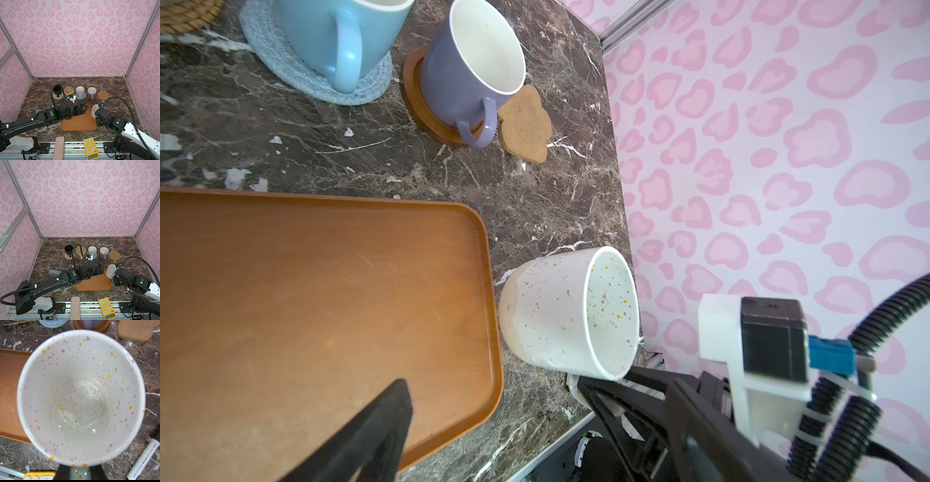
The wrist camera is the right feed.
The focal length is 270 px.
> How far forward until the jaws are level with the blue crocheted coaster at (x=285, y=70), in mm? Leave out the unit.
195
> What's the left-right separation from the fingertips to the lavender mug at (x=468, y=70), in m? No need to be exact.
left by 0.06
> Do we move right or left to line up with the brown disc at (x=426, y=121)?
left
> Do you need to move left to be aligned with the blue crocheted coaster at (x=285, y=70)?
yes
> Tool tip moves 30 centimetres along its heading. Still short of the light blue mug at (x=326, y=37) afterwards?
no
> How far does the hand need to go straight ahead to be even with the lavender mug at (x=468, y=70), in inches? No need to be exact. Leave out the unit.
9
